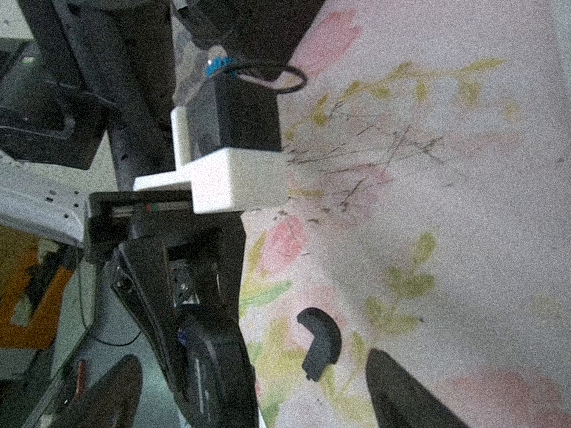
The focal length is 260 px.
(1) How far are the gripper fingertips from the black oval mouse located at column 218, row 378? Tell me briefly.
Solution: 0.7 in in a straight line.
